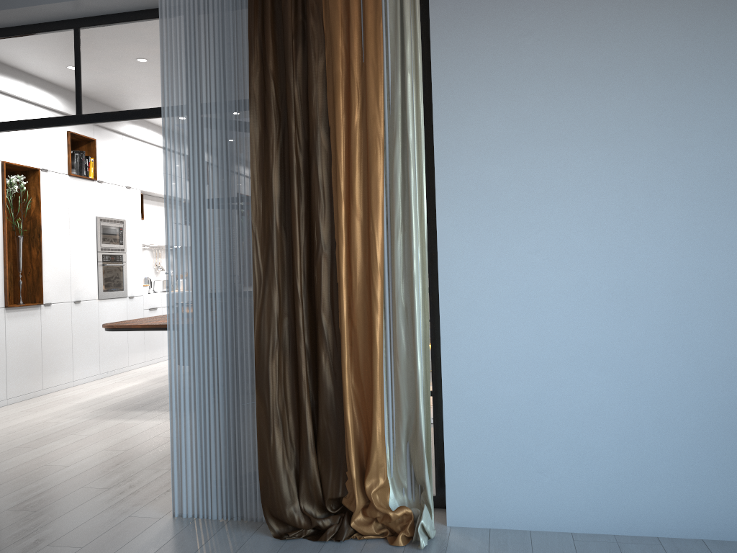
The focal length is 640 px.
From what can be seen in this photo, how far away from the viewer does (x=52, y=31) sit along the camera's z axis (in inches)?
145

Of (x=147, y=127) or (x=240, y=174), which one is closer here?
(x=240, y=174)

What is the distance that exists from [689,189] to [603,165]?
0.37m

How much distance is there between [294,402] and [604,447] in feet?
4.67

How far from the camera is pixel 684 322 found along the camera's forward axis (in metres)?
2.78

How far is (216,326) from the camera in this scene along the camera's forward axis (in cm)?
319

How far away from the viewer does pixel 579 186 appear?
2.88 meters

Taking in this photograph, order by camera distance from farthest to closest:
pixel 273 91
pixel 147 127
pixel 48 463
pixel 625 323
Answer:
pixel 147 127, pixel 48 463, pixel 273 91, pixel 625 323

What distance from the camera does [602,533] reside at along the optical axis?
112 inches

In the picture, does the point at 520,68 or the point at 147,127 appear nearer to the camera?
the point at 520,68

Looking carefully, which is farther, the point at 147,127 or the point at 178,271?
the point at 147,127

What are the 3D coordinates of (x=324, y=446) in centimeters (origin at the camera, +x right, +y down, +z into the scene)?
(-21, 87, 297)

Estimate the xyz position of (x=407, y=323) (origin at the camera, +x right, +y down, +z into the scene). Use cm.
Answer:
(18, 30, 295)

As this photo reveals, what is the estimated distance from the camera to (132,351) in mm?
8353

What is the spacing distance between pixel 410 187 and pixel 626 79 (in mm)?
1068

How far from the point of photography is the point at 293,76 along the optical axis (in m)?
3.01

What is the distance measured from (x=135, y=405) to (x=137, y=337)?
2.63 m

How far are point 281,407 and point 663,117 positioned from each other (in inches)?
84.8

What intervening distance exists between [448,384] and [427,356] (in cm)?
18

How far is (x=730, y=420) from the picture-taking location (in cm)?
274

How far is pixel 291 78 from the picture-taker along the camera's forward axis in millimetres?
3005

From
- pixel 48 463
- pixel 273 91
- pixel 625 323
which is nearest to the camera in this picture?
pixel 625 323

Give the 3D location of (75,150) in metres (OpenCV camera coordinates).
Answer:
(-3.55, -1.33, 7.74)
